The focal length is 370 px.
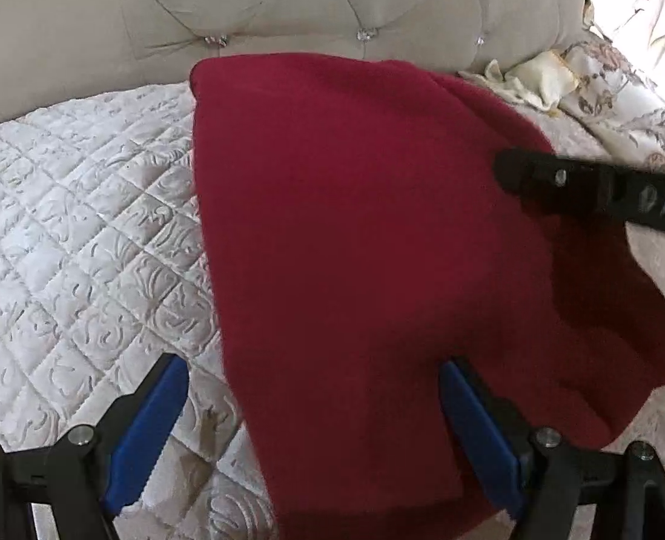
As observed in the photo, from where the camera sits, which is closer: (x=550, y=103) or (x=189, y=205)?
(x=189, y=205)

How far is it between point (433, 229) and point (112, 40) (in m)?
0.34

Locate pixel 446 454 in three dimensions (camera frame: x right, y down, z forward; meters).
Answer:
(0.036, 0.058, 0.103)

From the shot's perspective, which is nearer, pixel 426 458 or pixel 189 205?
pixel 426 458

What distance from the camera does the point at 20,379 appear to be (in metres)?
0.13

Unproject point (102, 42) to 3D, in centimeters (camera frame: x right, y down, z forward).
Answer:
(-22.0, -22.0, 25.7)

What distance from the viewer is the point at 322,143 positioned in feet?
0.51

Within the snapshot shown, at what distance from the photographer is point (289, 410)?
0.360ft

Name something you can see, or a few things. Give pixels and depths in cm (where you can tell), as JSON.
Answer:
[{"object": "dark red garment", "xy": [389, 269], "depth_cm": 13.0}, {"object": "floral cover", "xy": [649, 118]}, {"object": "white quilted bed", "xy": [25, 239], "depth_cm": 17.8}]

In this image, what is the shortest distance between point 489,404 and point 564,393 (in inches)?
2.43

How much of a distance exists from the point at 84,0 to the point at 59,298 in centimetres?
28.9

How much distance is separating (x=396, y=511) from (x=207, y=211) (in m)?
0.13

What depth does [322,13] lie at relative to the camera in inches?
11.83

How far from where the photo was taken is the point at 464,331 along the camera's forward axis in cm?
12.3

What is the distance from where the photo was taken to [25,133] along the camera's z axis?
9.57 inches

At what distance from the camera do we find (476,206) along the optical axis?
14.6 centimetres

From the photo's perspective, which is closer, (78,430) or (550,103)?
(78,430)

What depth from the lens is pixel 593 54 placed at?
16.18 inches
